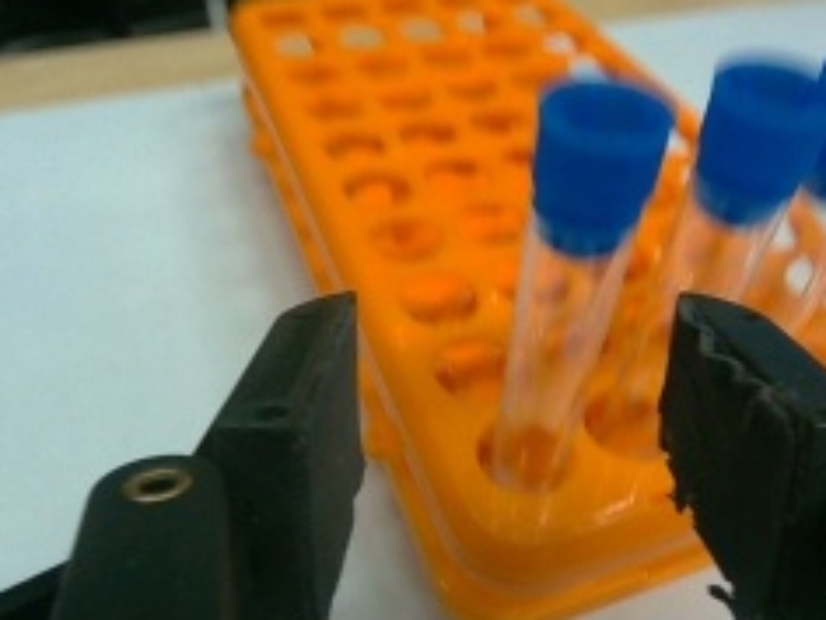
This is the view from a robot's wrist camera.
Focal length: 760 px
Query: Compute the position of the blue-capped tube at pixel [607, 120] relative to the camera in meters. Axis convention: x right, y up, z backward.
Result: (0.019, 0.025, -0.091)
